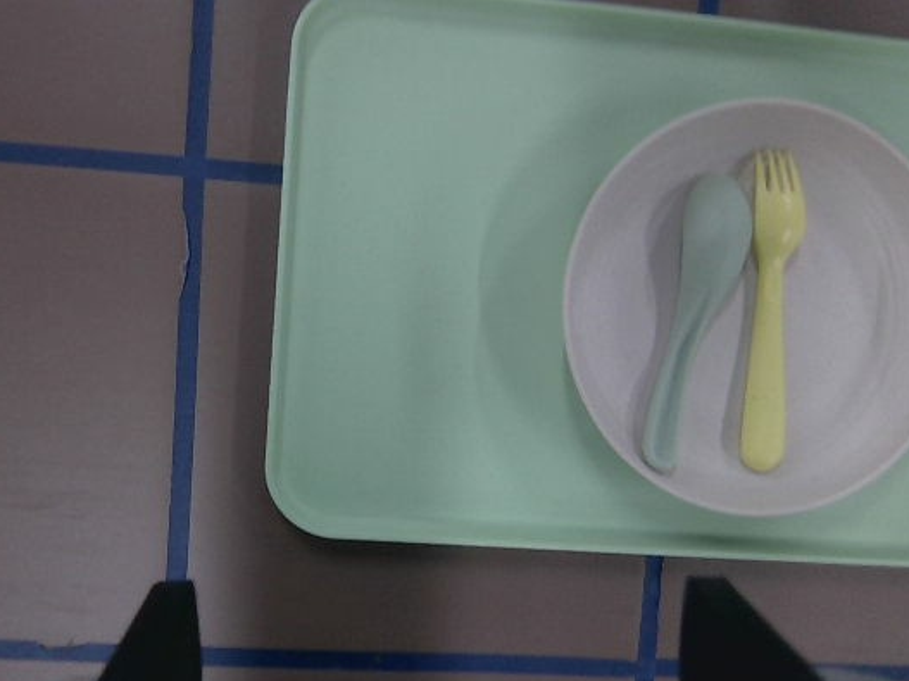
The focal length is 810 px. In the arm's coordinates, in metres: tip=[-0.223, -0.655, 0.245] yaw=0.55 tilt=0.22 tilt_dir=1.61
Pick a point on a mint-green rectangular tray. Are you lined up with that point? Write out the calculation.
Mint-green rectangular tray: at (459, 126)
Spot straight below the gripper: (363, 482)
Error right in the image ≈ 0.048 m
Error up in the image ≈ 0.170 m
Image right, in the arm's axes = (cos(yaw), sin(yaw)) = (cos(0.55), sin(0.55)) = (0.853, 0.523)
Image up, in the arm's axes = (-sin(yaw), cos(yaw)) = (-0.523, 0.853)
Move = error right · image right + error up · image up = 0.048 · (0.853, 0.523) + 0.170 · (-0.523, 0.853) = (-0.048, 0.170) m
New position = tip + move = (-0.223, -0.655) + (-0.048, 0.170) = (-0.271, -0.485) m
Length of the move = √((-0.048)² + 0.170²) = 0.177 m
Lined up (within 0.02 m)? 0.177 ≥ 0.02, so no
